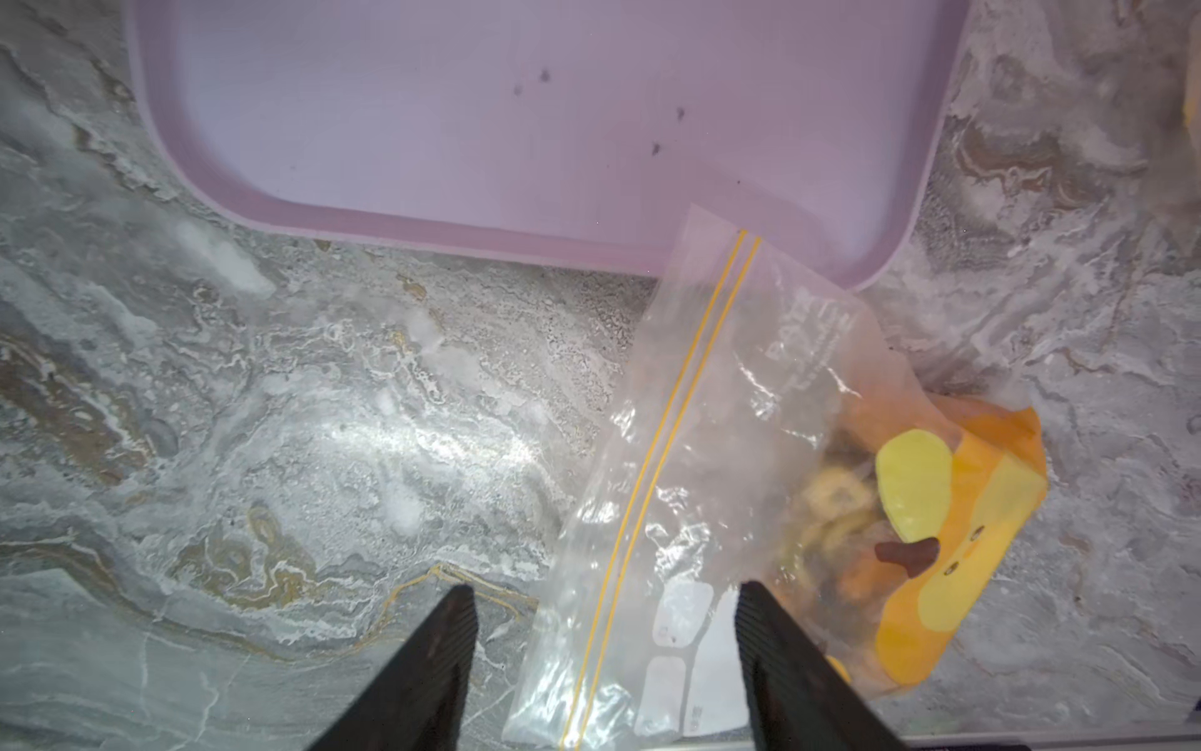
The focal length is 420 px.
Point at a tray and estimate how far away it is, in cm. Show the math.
Position in the image: (520, 97)
Opposite edges: (157, 144), (936, 144)
Span in the image = 936 - 157 = 779 px
Real span ≈ 27.0 cm
Distance from the camera = focal length × real span / span in the image = 420 × 27.0 / 779 = 14.6 cm
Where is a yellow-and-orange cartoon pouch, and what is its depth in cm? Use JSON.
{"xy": [942, 520], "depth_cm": 16.2}
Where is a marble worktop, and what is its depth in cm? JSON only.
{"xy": [260, 424], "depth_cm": 16.7}
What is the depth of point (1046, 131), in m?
0.186
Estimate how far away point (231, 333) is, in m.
0.156
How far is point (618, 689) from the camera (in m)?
0.161
